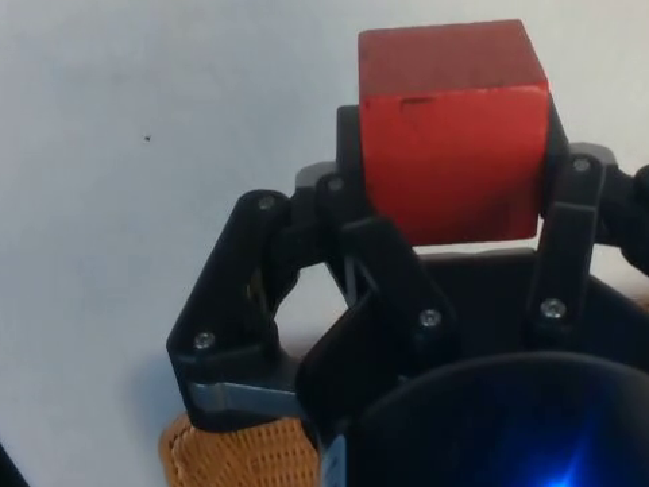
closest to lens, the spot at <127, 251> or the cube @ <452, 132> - The cube @ <452, 132>
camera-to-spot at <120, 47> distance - 39.3cm
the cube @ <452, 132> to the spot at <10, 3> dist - 27.4cm
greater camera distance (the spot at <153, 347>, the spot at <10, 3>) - The spot at <153, 347>
